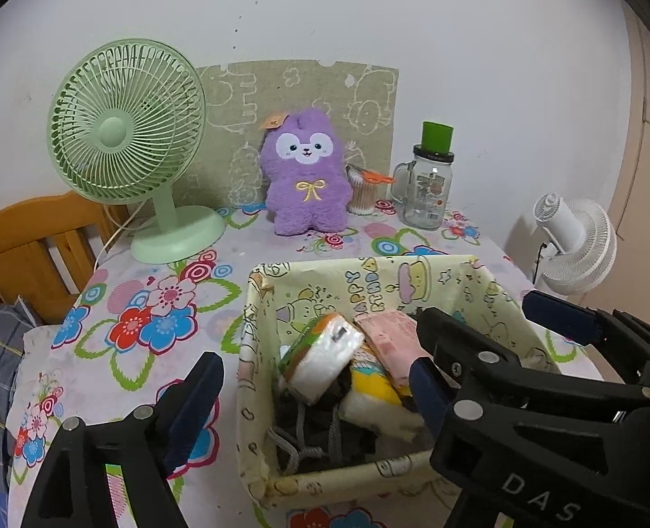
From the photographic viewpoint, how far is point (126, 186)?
0.266 meters

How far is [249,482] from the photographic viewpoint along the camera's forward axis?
0.083 meters

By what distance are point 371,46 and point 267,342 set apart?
0.521 metres

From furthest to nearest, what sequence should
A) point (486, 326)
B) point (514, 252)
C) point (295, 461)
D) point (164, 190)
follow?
point (514, 252), point (164, 190), point (486, 326), point (295, 461)

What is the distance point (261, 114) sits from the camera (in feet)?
1.461

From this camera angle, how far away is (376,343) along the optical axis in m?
0.180

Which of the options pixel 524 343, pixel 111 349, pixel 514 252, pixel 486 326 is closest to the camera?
pixel 524 343

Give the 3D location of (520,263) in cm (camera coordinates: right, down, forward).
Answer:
(67.8, -1.3, 79.6)

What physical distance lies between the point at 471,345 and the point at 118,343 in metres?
0.330

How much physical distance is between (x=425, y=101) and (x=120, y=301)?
63.5 centimetres

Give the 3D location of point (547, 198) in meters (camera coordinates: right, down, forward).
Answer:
(0.568, -0.177, 0.534)

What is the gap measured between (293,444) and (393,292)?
0.473 ft

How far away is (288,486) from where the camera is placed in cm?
8.3

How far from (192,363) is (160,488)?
22.0 cm

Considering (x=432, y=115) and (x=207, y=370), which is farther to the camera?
(x=432, y=115)

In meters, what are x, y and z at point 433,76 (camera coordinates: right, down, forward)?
(0.222, -0.383, 0.443)

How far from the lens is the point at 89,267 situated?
0.492 meters

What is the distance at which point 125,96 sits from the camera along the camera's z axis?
0.201 meters

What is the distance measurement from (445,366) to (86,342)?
36.5 centimetres

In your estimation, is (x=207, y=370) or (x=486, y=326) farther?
(x=486, y=326)

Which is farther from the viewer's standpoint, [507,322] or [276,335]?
[276,335]

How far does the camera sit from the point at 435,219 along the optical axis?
1.492 feet

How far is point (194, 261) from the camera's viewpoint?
37.6 cm
